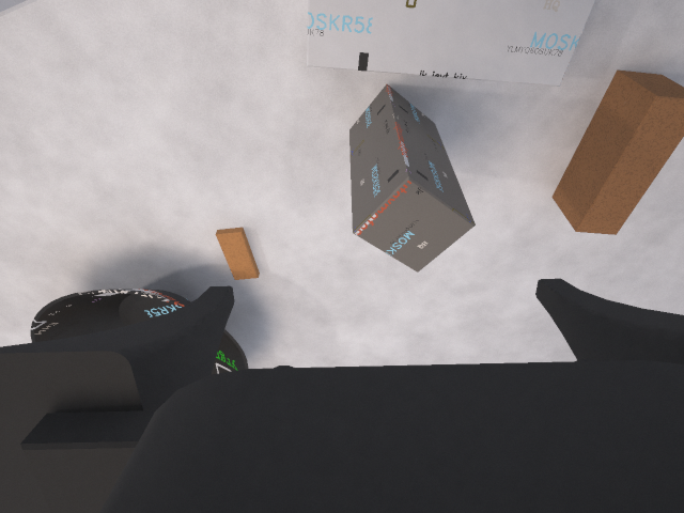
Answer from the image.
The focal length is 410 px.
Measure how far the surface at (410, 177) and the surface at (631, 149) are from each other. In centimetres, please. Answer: approximately 16 centimetres
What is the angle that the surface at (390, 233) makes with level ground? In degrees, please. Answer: approximately 0 deg
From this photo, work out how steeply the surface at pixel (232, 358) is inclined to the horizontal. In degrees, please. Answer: approximately 45 deg
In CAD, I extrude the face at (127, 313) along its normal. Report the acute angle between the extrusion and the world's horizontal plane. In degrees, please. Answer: approximately 90 deg
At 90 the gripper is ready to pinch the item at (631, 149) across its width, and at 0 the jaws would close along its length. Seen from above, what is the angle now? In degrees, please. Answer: approximately 83 deg
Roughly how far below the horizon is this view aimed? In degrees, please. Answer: approximately 48 deg
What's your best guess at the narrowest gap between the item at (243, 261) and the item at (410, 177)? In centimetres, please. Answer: approximately 12 centimetres
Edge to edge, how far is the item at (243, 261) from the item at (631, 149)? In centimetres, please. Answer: approximately 25 centimetres
